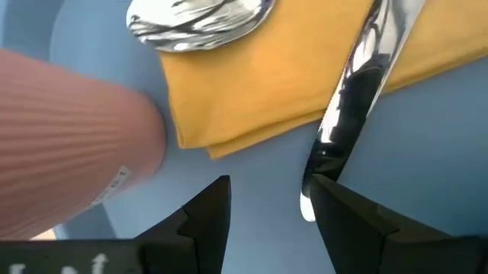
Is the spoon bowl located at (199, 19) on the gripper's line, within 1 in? No
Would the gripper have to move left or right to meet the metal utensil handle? I'd say right.
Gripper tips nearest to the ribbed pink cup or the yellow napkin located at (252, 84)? The yellow napkin is the nearer one.
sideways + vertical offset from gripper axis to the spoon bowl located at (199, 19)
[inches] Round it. Move the gripper 1 in to the left and 3 in up.
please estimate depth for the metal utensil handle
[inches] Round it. That's 4 in.
